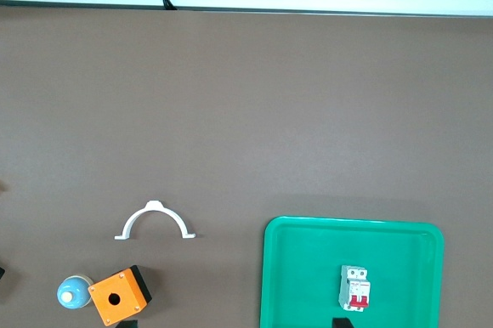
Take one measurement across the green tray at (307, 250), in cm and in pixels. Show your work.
Real size ≈ 33.1 cm
Edges: (263, 284), (439, 293)
Size in the image = √((439 − 263)² + (293 − 284)²) = 176 px
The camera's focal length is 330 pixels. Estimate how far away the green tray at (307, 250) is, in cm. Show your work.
Depth = focal length × real size ÷ size in the image = 330 × 33.1 ÷ 176 = 62.1 cm
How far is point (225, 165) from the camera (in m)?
0.632
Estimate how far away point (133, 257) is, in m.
0.642
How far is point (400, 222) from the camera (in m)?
0.608
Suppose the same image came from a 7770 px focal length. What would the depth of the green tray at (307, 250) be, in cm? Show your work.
Depth = focal length × real size ÷ size in the image = 7770 × 33.1 ÷ 176 = 1461.3 cm
